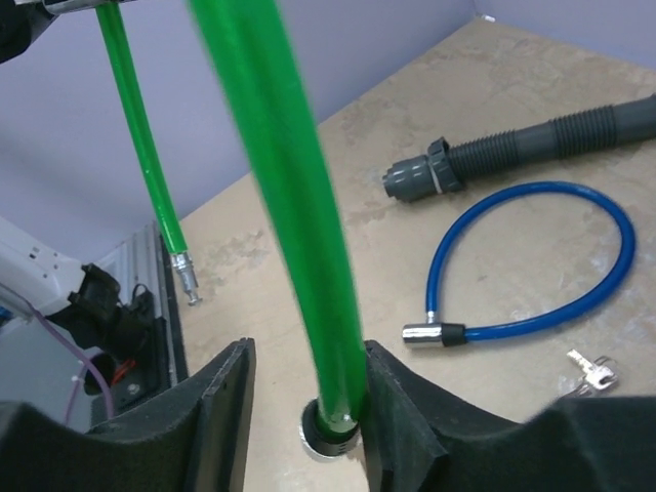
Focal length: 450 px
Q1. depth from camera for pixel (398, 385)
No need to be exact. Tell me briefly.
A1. 86 mm or so.

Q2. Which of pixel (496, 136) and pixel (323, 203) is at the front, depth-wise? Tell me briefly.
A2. I'd say pixel (323, 203).

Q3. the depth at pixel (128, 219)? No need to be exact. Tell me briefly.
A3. I'd say 859 mm.

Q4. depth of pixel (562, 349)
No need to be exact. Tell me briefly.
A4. Around 403 mm.

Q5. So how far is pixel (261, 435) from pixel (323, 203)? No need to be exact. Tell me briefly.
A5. Just about 458 mm.

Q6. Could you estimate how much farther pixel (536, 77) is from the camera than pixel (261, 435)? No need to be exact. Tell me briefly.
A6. 169 mm.

